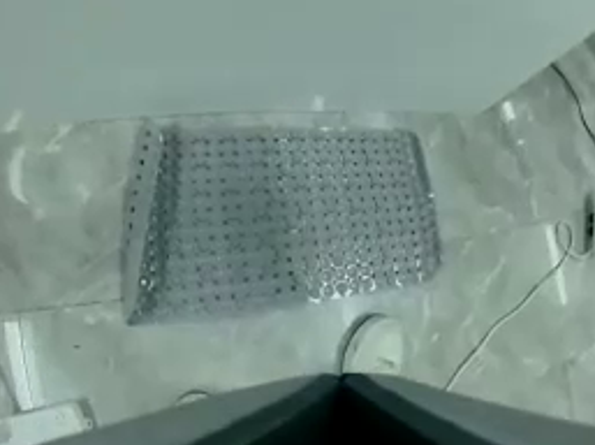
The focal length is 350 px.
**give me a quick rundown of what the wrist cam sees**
A grey, see-through-looking mat lies on a shiny marbled floor, with its left edge folded up. A thin white cable runs along the right side, and a pale rounded object sits just below the mat. Dark gripper parts show at the bottom edge, and a plain pale surface fills the top.

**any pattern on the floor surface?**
Yes, it has a marble-like pattern with soft, irregular veining.

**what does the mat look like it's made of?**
It looks like a flexible, translucent plastic or rubber.

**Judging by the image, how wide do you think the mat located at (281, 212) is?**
0.362 m

